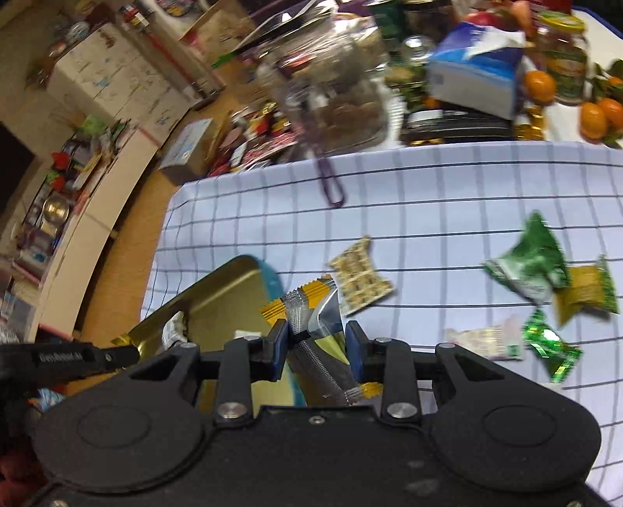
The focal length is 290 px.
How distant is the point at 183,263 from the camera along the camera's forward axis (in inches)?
16.07

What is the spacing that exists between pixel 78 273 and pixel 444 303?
1896 mm

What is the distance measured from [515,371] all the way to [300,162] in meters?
0.300

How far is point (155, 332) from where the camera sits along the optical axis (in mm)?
390

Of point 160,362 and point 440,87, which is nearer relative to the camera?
point 160,362

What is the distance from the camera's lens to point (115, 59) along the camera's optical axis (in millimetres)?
1472

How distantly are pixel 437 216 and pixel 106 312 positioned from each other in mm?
1560

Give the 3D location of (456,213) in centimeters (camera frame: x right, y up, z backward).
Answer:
(13.3, 4.1, -25.8)

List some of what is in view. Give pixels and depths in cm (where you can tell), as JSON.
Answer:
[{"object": "yellow packet", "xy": [587, 288]}, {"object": "tray", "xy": [218, 300], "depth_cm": 35.9}, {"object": "cracker packet", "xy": [358, 277], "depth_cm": 26.0}, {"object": "white packet", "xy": [486, 337], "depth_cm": 18.6}, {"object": "glass jar", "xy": [334, 85]}, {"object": "blue tissue box", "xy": [475, 74], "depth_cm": 22.8}]

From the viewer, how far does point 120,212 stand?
170.9cm

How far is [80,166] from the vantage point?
157.7 cm

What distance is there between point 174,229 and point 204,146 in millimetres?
176

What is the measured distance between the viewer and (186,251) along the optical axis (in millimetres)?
399

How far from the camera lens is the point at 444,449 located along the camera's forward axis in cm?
4.2

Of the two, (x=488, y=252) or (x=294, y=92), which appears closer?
(x=488, y=252)

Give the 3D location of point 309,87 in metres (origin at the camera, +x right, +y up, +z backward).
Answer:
(-0.010, 0.166, -0.252)

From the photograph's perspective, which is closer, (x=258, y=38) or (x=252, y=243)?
(x=258, y=38)

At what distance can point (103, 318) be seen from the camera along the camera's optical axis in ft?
3.873
